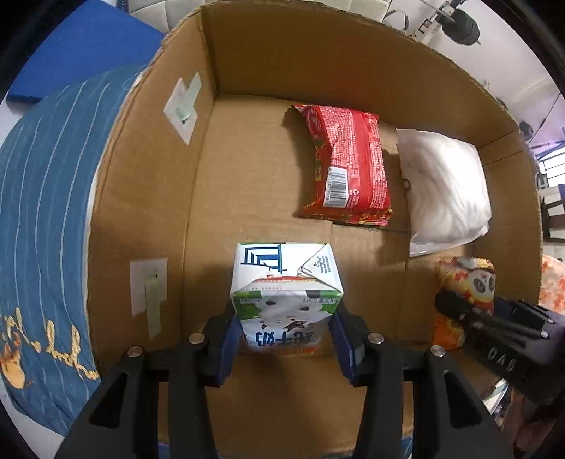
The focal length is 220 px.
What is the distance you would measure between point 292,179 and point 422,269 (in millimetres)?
149

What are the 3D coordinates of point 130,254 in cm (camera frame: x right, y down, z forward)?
(-7.9, 0.8, 9.1)

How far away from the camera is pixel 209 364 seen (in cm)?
6.4

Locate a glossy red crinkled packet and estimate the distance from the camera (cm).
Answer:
(348, 166), 14.6 cm

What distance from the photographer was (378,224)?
0.578ft

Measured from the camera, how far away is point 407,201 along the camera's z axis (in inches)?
7.07

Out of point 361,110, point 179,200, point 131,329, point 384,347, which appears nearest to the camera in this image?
point 384,347

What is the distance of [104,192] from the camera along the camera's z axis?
0.214 ft

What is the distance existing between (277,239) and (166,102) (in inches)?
4.88

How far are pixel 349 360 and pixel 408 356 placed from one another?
0.024m

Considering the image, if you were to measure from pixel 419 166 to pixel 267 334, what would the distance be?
17.7cm

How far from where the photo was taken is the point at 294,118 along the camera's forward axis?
171mm

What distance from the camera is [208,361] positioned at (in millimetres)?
65

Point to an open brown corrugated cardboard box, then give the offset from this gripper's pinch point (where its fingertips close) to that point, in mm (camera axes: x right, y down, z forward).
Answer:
(148, 198), offset (-74, -57, -28)

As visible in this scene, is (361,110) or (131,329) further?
(361,110)

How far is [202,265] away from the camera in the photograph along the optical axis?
15.7 cm

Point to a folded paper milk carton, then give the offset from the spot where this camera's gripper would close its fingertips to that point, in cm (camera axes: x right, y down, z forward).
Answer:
(286, 282), offset (0.1, -1.6, -4.1)

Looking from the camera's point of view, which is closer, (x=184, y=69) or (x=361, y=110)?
(x=184, y=69)

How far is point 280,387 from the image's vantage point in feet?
0.397

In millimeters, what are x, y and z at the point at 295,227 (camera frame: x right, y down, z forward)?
(9, -9, 167)
